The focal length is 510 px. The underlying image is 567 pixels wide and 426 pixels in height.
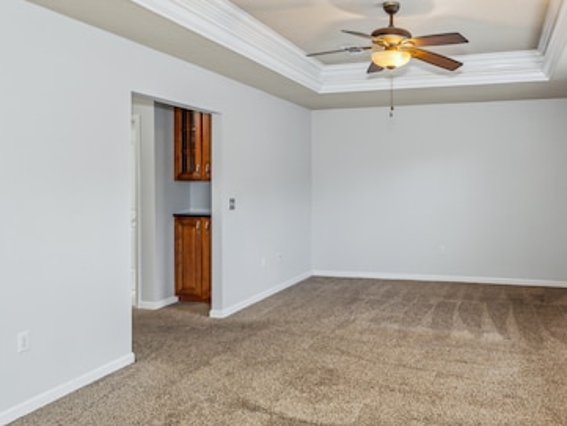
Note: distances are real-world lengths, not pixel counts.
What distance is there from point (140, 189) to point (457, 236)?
12.8 ft

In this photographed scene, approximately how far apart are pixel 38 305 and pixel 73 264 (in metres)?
0.33

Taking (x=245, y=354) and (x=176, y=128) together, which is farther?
(x=176, y=128)

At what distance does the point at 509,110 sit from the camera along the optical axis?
20.1 ft

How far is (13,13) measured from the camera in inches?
126

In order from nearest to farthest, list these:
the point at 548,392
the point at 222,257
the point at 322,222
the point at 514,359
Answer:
the point at 548,392 → the point at 514,359 → the point at 222,257 → the point at 322,222

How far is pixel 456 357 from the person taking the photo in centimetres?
382

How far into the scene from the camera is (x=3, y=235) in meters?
3.21

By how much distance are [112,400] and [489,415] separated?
229 centimetres

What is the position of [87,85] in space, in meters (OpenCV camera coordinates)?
(-1.30, -0.87, 3.69)

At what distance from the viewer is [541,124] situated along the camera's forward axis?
5973 mm

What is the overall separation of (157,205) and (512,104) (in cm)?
443

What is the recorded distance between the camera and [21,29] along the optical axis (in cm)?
324

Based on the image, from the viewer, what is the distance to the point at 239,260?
5.60m

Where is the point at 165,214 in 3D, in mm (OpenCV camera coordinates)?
(-1264, 6, 6002)

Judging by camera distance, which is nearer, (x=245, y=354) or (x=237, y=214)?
(x=245, y=354)

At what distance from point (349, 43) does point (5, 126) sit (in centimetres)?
296

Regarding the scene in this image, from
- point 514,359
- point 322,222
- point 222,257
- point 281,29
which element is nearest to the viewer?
point 514,359

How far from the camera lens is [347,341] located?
4.34 meters

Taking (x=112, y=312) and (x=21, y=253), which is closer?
(x=21, y=253)

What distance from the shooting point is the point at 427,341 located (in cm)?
422

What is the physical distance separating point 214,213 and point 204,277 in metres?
1.00

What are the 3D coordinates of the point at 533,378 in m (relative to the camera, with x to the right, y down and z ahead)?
(1.70, 1.13, 3.33)
